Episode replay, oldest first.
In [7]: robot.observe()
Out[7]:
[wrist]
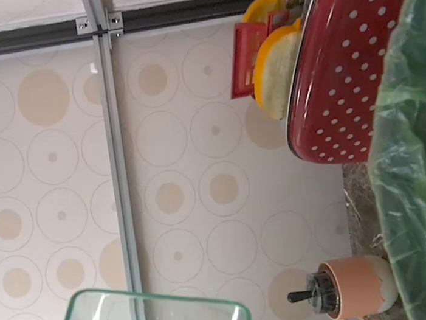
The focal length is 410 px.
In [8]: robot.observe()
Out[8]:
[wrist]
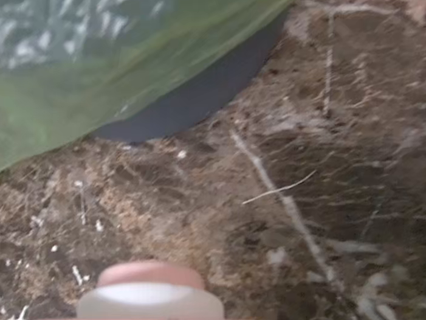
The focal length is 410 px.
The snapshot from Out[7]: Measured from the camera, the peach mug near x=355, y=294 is 63.5 cm away.
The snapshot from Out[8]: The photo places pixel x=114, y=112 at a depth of 12.6 cm.
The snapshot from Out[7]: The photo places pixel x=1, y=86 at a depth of 80.0 cm.
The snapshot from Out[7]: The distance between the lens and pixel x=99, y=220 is 79.9 cm.
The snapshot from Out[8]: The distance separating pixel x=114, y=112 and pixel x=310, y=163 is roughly 10.9 cm.
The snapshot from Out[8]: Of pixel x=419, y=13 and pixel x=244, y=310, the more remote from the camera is pixel x=419, y=13.
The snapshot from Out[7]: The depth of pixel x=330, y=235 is 86.8 cm.
